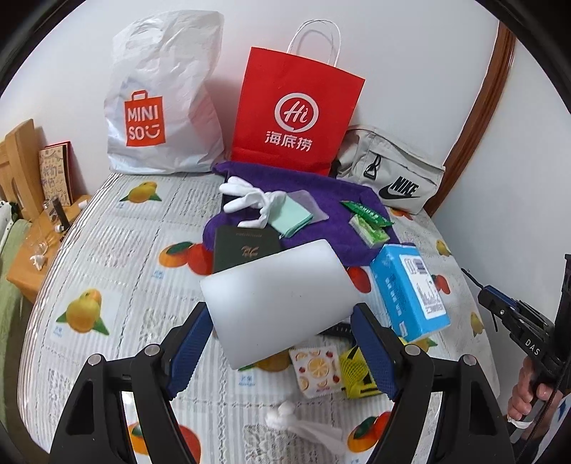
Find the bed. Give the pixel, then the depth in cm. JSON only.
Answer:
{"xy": [118, 250], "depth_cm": 25.3}

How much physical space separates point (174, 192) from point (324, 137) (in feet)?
1.043

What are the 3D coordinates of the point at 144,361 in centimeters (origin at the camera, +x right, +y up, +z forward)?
(-5.1, -4.2, 6.2)

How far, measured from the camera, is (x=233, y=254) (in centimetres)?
23.2

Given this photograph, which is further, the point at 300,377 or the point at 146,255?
the point at 146,255

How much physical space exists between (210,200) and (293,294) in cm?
31.1

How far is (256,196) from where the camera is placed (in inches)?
12.75

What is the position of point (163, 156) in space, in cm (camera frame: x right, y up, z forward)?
(-21.5, 16.6, 33.2)

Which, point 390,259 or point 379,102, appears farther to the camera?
point 379,102

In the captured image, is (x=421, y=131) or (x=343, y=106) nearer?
(x=343, y=106)

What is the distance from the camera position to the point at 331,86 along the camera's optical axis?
0.327m

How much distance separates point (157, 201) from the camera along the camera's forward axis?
334 millimetres

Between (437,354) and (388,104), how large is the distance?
0.608 meters

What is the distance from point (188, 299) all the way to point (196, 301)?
11 millimetres

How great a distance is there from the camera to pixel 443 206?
0.660m

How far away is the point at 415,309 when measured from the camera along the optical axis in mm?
256

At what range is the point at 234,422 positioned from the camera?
0.550ft

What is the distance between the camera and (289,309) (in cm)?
11.0

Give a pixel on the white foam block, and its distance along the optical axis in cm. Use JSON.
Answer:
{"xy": [276, 299], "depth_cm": 11.1}
